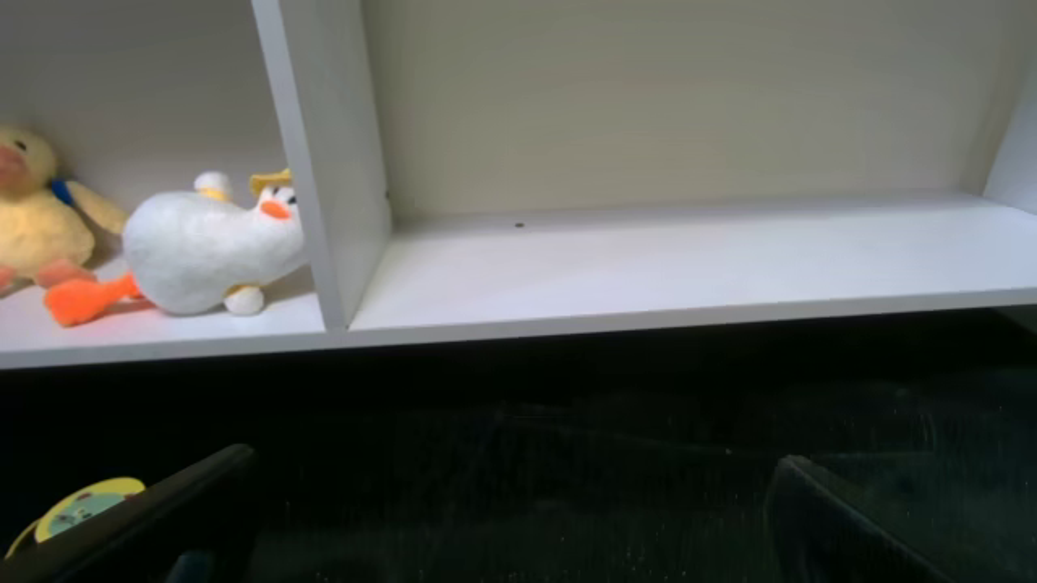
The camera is 16.7 cm above the shelf.
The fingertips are 9.2 cm off the shelf.
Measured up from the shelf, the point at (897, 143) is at 4.6 cm.
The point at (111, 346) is 0.0 cm above the shelf.
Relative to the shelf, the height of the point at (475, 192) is 2.0 cm.
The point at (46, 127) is 9.7 cm above the shelf.
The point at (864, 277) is 0.0 cm above the shelf.
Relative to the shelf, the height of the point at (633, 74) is 11.3 cm.
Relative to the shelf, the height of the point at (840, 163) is 3.0 cm.
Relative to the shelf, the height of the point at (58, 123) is 9.9 cm.
